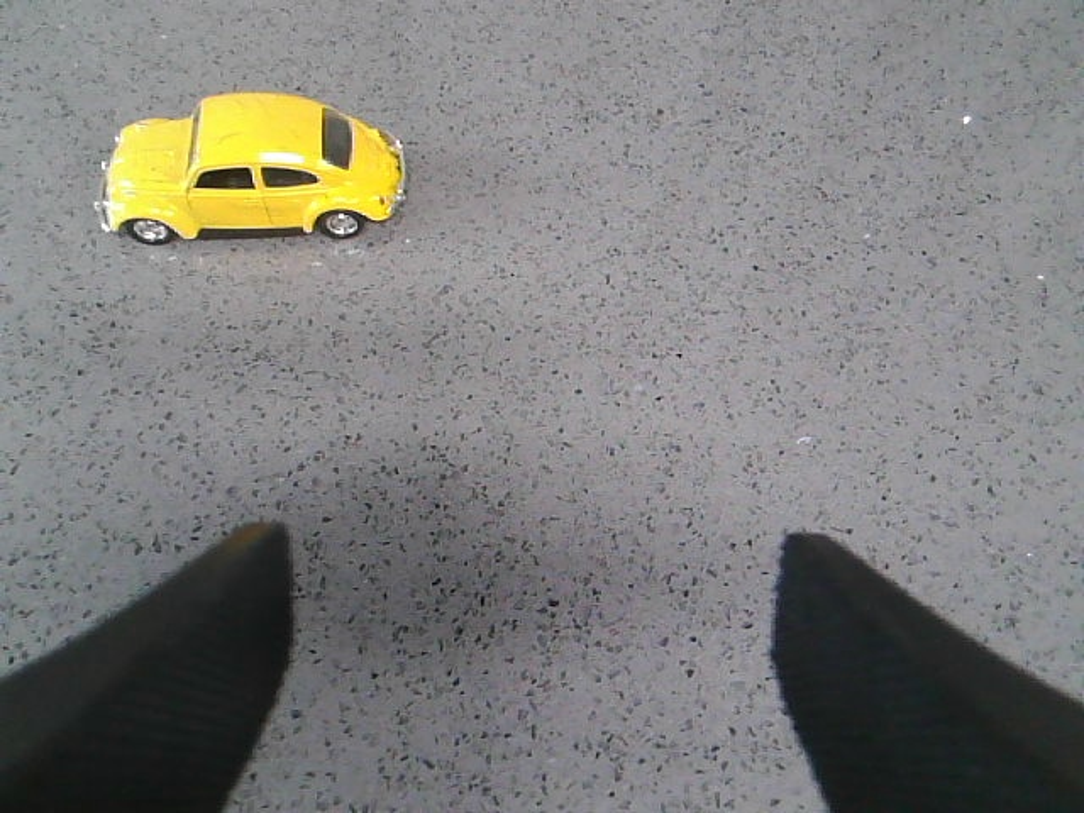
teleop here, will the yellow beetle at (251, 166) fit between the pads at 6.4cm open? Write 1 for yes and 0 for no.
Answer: 1
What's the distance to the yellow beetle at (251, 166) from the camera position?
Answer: It's 29.2cm away.
